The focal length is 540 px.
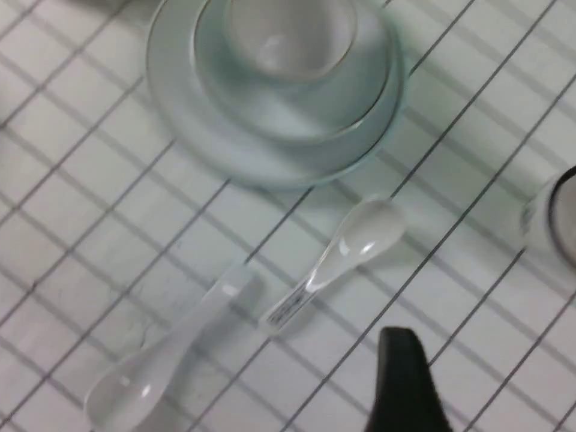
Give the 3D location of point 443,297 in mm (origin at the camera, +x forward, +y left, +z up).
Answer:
(381, -110, -58)

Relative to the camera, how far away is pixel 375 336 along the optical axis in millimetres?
377

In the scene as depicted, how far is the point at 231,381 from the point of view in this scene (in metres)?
0.37

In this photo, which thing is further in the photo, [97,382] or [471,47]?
[471,47]

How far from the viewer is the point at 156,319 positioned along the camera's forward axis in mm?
375

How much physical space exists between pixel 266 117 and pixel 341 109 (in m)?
0.05

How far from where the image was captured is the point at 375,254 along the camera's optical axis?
38.1 cm

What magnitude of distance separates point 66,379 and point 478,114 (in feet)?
1.13

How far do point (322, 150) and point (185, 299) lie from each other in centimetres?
14.0

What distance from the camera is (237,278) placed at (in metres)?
0.38

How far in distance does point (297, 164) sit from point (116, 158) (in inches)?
5.03

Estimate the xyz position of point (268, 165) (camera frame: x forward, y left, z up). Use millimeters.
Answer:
(377, 13, 35)

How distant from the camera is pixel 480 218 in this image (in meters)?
0.39

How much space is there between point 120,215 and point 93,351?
0.307 feet

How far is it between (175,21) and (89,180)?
0.13 metres

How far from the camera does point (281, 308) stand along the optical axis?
378 mm

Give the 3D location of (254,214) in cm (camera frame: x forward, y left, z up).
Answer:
(38.6, 2.4, 0.1)

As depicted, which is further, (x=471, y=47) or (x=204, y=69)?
(x=471, y=47)

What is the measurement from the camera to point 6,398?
36.8 centimetres

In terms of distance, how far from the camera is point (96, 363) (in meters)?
0.37
